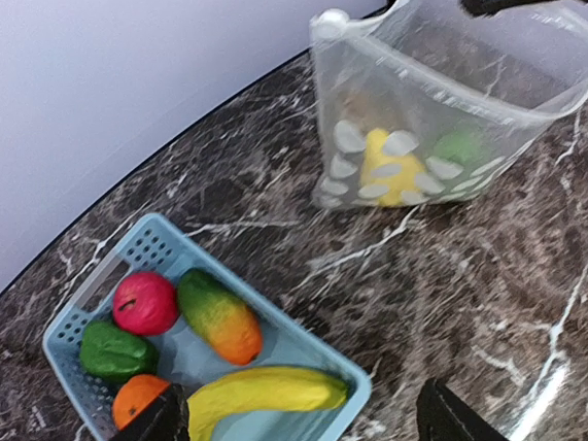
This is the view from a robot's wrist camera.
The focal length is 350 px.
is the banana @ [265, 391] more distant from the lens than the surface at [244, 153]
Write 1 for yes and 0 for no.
0

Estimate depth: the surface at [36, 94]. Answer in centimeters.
38.5 cm, roughly.

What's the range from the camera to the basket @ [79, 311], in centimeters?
The basket @ [79, 311] sits about 34.1 cm away.

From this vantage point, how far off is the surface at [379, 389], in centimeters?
It's roughly 31.1 cm from the lens.

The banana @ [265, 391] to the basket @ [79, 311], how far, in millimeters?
The distance is about 232 mm.

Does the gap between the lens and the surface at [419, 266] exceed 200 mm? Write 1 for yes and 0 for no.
1

